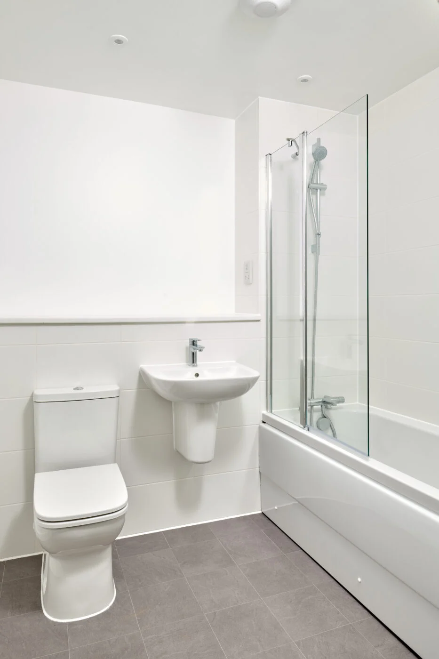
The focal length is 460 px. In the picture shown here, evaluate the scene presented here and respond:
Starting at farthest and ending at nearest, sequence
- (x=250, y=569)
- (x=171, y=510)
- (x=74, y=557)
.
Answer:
(x=171, y=510)
(x=250, y=569)
(x=74, y=557)

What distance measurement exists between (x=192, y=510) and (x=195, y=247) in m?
1.46

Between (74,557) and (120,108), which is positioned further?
(120,108)

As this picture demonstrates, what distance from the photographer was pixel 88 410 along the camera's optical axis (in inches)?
80.5

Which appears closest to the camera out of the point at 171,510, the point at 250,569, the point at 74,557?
the point at 74,557

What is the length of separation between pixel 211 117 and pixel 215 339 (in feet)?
4.34

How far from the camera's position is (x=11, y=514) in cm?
209

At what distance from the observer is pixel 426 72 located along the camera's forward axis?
7.27 feet

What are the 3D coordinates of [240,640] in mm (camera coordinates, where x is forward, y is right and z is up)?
(1579, 73, -1077)

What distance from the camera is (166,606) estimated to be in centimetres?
176

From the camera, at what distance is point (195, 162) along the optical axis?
2.66 m

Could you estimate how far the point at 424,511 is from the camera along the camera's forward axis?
4.71 feet

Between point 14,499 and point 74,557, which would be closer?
point 74,557

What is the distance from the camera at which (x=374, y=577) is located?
166cm

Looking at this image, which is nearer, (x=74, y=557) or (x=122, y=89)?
(x=74, y=557)

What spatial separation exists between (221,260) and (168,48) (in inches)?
44.1

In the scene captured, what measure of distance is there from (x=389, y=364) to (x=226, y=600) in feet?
4.72

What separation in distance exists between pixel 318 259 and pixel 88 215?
1.25 metres

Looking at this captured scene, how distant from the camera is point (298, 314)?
7.25 ft

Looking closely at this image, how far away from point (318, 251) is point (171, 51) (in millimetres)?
1099

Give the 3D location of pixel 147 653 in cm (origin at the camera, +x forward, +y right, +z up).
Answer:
(152, -24, -108)

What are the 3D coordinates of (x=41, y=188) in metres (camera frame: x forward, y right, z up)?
(2.35, -0.92, 0.72)

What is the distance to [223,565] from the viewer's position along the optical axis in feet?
6.68
